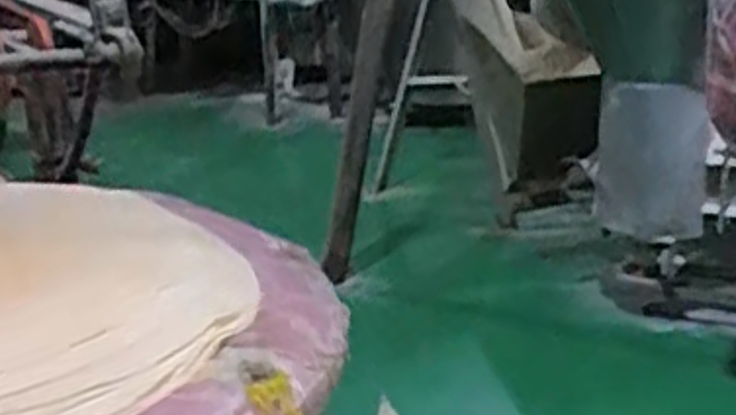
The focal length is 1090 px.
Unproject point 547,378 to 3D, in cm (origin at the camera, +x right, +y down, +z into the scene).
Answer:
(33.3, 31.9, 199.6)

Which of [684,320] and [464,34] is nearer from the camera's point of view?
[684,320]

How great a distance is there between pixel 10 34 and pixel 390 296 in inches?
38.60

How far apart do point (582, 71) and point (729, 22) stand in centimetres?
53.0

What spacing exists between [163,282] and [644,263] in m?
1.25

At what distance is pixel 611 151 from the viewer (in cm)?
210.9

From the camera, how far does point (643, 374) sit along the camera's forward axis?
6.342 ft

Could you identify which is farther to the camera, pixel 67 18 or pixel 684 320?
pixel 684 320

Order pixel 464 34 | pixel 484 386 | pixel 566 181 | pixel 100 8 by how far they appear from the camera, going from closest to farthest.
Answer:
pixel 100 8
pixel 484 386
pixel 566 181
pixel 464 34

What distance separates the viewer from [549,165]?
8.022 feet

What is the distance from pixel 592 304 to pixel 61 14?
117.6 cm

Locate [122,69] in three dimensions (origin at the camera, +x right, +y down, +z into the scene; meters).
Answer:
(-0.326, -0.182, 1.486)

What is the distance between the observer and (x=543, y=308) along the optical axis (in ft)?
7.13

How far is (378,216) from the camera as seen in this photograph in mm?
2654

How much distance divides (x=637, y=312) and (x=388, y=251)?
0.61 metres

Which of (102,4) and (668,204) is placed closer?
(102,4)

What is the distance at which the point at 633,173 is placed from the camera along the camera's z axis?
214.2 centimetres

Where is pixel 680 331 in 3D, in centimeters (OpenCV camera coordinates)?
(59.4, 23.6, 202.9)

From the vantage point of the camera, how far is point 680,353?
1.95m

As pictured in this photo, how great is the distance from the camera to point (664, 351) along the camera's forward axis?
1.98m

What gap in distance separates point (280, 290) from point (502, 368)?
100.6 cm

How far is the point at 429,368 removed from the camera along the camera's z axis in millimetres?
2040

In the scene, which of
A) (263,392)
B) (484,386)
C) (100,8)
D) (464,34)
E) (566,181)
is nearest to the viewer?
(263,392)
